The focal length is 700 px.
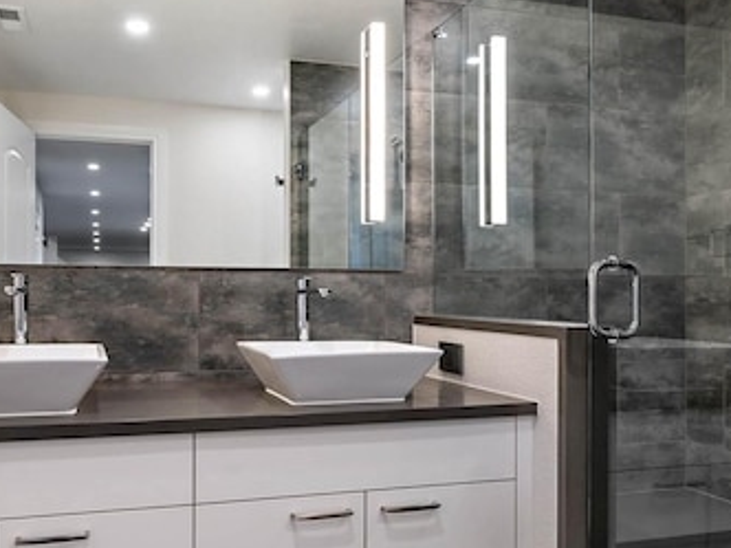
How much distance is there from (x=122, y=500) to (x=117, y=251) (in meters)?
0.89

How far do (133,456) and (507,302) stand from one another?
1170 mm

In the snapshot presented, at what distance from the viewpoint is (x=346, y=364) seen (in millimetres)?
1685

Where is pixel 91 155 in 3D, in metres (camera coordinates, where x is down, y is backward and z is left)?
(-0.36, -2.09, 0.84)

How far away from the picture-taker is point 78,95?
2.08 m

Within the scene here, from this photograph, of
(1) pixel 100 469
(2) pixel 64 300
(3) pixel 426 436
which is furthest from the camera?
(2) pixel 64 300

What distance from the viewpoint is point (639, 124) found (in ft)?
6.00

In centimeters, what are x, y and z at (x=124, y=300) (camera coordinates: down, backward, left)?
(8, -210, 74)

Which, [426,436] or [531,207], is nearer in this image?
[426,436]

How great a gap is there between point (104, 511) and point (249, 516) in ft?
1.03

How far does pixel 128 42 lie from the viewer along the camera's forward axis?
213cm

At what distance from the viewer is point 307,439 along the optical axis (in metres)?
1.60

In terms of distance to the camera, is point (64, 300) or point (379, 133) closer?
point (64, 300)

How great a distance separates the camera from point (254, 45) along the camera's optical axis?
2268mm

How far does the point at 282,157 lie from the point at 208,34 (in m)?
0.45

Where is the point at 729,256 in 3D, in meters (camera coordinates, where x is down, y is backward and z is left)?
(-0.04, -1.57, -0.77)

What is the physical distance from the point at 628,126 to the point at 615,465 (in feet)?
2.77

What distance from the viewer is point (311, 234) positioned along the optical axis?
231cm

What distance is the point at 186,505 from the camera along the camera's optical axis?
1.48 metres

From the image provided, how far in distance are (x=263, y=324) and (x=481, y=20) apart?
125 cm

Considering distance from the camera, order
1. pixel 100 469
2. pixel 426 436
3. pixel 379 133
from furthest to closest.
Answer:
pixel 379 133 > pixel 426 436 > pixel 100 469

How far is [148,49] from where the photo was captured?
84.4 inches

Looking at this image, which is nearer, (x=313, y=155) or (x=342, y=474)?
(x=342, y=474)
